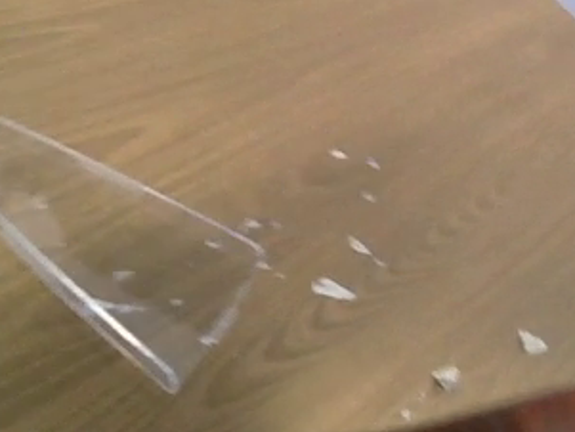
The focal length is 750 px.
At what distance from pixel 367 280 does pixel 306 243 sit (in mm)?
37

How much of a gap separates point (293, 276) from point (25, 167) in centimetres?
13.4

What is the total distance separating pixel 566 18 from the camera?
643 millimetres

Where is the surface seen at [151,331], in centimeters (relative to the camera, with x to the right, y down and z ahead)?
(-5.7, 4.9, 32.5)

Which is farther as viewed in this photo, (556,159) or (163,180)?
(556,159)

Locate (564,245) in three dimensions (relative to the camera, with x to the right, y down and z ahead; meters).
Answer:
(0.174, 0.018, 0.464)

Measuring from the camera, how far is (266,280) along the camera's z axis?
36.2 cm

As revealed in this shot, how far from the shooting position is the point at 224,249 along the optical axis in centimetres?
36.3

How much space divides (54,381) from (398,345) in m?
0.162

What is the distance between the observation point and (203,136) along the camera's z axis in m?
0.398

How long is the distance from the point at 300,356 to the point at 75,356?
0.326 feet

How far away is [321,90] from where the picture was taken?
456 mm

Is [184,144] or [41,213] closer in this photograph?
[41,213]

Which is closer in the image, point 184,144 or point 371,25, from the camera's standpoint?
point 184,144

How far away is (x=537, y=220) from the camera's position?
1.537 feet

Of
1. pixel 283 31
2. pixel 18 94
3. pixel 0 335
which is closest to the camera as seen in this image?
pixel 0 335

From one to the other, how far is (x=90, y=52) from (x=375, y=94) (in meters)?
0.178

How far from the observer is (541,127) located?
0.530 metres

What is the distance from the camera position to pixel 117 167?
365 millimetres

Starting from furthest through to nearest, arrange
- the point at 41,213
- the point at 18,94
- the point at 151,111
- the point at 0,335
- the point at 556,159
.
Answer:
the point at 556,159, the point at 151,111, the point at 18,94, the point at 41,213, the point at 0,335

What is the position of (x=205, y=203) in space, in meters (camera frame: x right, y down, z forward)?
(-0.040, -0.006, 0.373)

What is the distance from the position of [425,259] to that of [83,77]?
205mm

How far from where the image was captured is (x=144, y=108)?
0.392m
